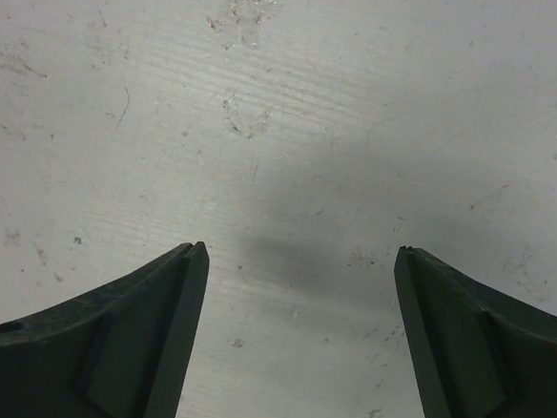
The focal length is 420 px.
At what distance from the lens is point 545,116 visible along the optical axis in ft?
0.582

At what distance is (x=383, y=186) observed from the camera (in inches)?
7.48

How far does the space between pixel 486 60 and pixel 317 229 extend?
0.355 feet

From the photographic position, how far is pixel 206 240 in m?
0.203

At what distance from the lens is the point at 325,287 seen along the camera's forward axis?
200mm

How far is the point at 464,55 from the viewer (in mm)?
178

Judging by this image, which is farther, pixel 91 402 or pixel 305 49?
pixel 305 49

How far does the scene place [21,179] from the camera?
209mm

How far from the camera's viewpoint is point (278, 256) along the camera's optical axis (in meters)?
0.200

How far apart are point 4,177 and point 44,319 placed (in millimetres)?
157

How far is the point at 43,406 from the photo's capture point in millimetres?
62

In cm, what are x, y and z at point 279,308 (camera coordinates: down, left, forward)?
(4.9, -0.1, 20.4)

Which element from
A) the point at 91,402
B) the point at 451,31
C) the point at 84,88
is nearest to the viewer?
the point at 91,402

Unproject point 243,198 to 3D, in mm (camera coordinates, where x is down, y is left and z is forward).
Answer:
(-5, 16, 198)

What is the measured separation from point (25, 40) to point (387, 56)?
0.551 feet

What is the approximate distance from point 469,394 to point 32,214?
0.681 ft

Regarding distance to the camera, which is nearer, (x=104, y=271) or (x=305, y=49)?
(x=305, y=49)

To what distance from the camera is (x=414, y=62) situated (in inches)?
7.11

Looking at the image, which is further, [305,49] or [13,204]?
[13,204]

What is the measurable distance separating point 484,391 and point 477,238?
0.126 meters

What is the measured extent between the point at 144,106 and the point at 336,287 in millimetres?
125

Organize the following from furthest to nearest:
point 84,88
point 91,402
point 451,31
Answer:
point 84,88, point 451,31, point 91,402

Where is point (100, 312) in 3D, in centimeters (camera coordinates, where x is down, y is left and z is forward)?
(2.1, 3.5, 8.5)
